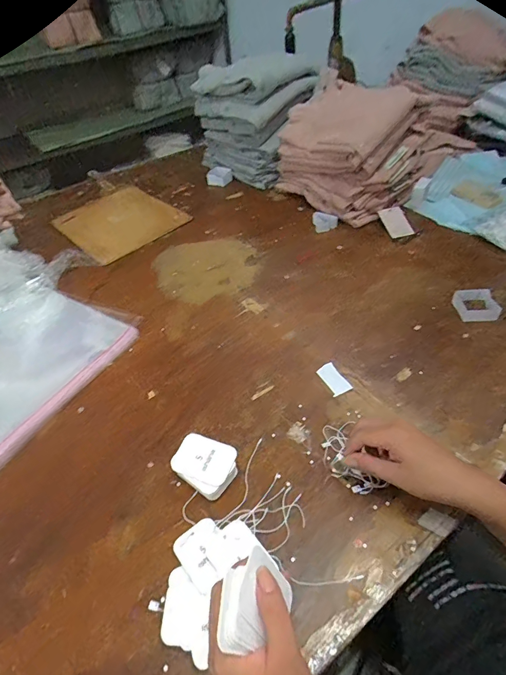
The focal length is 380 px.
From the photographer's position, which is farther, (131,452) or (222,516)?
(131,452)

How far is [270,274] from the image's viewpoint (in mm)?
747

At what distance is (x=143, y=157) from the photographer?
2238 millimetres

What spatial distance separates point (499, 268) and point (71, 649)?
810 millimetres

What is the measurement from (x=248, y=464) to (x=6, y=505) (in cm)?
30.1

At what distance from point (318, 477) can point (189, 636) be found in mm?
203

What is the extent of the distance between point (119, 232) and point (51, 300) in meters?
0.237

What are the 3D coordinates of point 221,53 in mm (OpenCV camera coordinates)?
(-171, -1534, 2032)

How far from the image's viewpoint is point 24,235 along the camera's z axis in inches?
35.54

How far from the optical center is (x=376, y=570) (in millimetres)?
380

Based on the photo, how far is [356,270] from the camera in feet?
2.382

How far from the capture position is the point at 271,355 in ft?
1.947

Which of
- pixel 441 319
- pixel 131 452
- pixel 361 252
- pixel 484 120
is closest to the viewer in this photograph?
pixel 131 452

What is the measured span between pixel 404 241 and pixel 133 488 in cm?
69.2

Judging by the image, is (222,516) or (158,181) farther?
(158,181)

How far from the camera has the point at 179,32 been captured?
6.380 feet

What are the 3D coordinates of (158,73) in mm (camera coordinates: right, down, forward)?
(-509, -1427, 2029)

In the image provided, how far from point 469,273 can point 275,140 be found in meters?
0.541

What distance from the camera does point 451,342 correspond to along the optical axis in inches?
22.76

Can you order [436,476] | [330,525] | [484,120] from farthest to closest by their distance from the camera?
[484,120] > [330,525] > [436,476]

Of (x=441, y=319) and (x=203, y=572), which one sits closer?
(x=203, y=572)

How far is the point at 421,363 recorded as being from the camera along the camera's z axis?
54.9cm

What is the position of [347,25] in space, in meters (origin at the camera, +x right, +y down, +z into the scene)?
(0.409, -1.345, 1.622)
